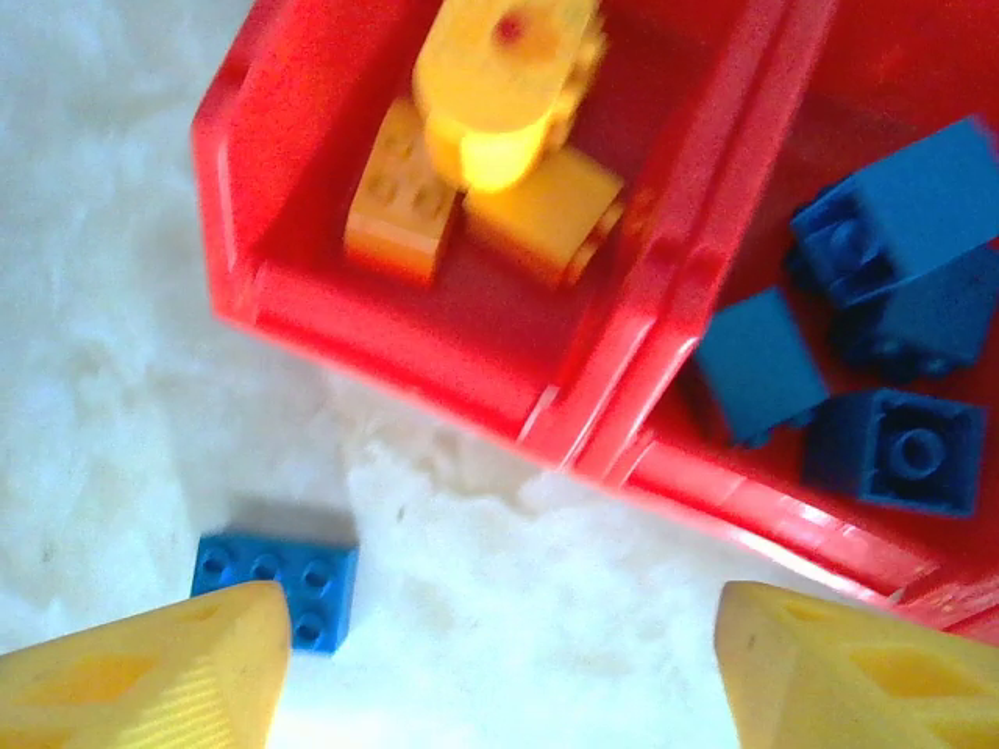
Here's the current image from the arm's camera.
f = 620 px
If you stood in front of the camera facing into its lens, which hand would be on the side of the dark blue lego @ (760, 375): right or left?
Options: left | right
left
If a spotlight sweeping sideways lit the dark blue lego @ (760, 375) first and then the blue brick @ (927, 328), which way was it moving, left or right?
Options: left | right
right
